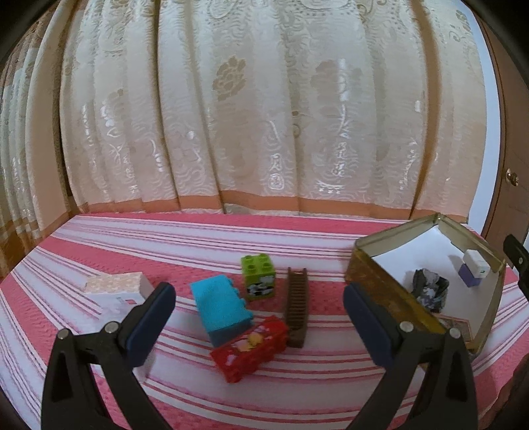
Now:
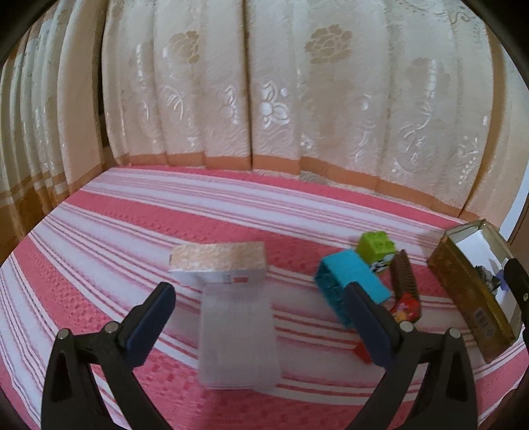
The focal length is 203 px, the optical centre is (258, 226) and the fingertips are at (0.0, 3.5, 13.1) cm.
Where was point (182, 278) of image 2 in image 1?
[97, 299]
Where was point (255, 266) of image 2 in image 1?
[131, 290]
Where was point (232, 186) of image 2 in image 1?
[159, 227]
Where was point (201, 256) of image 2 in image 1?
[102, 283]
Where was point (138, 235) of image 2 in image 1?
[83, 272]
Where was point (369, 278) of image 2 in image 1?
[229, 300]
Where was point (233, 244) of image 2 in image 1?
[125, 274]
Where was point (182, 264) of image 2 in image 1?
[91, 289]
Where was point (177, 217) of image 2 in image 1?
[111, 256]
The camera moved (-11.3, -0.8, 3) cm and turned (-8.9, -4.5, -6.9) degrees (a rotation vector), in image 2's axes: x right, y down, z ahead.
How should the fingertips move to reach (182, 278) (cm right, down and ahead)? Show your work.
In image 1: (97, 299)
Lens distortion: too large to triangulate
Estimated depth ≈ 14.7 cm
Right of the camera ≈ -5.9 cm
Down from the camera ≈ 4.1 cm
Offset = (right, down, depth) - fingertips = (-5.9, 4.1, 14.7) - (0.0, 3.5, 13.1) = (-5.9, 0.6, 1.6) cm
If I closed now, would that point be between the fingertips? no
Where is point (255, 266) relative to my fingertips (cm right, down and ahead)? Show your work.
In image 1: (131, 290)
Lens distortion: too large to triangulate
Estimated depth ≈ 14.9 cm
Right of the camera = (x - centre x) · depth / focal length = (255 - 258) · 14.9 / 203 = -0.2 cm
Down from the camera = (y - centre y) · depth / focal length = (266 - 226) · 14.9 / 203 = 2.9 cm
Offset = (right, down, depth) - fingertips = (-0.2, 2.9, 14.9) - (0.0, 3.5, 13.1) = (-0.2, -0.6, 1.8) cm
If I closed now, would that point be between the fingertips? no
